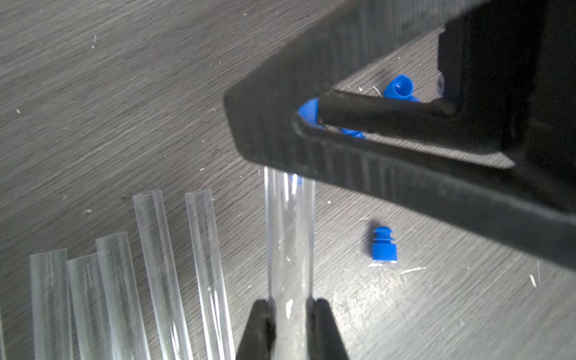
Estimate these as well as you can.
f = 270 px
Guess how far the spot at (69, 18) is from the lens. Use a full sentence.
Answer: The spot at (69, 18) is at a depth of 168 millimetres.
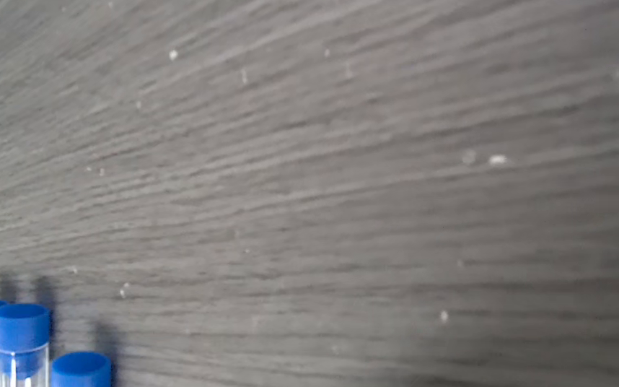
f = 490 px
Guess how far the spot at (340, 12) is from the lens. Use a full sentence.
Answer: The spot at (340, 12) is at a depth of 89 millimetres.
